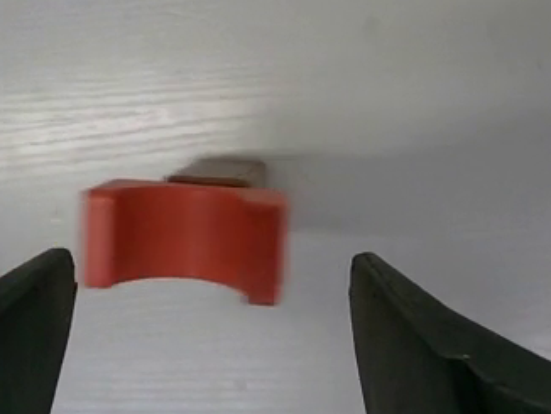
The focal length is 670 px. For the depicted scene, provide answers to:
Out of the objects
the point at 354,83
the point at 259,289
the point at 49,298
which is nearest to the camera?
the point at 49,298

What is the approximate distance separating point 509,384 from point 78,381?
0.26m

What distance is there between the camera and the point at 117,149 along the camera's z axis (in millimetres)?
279

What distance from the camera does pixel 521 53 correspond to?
26.0 centimetres

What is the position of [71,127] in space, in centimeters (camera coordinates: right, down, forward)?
(-8.8, -3.4, 28.0)

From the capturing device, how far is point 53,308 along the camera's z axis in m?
0.13

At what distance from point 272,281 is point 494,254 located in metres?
0.12

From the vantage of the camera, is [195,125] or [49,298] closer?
[49,298]

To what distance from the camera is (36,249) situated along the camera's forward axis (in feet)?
0.95

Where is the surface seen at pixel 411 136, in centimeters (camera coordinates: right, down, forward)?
(5.4, -2.9, 26.9)

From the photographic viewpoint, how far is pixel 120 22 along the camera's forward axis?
0.887 ft

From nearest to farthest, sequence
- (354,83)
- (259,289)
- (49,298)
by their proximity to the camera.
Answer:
(49,298)
(259,289)
(354,83)

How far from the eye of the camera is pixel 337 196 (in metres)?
0.28

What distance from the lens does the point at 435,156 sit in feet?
0.88

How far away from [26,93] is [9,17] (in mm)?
33

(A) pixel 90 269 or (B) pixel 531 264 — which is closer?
(A) pixel 90 269

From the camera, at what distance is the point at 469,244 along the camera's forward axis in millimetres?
274

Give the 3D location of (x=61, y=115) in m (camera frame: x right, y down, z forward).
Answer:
(-0.092, -0.039, 0.279)

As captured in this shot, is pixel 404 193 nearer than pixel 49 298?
No

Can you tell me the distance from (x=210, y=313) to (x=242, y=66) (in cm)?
10.6

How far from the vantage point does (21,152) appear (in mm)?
283

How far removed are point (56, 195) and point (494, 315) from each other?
0.19 meters
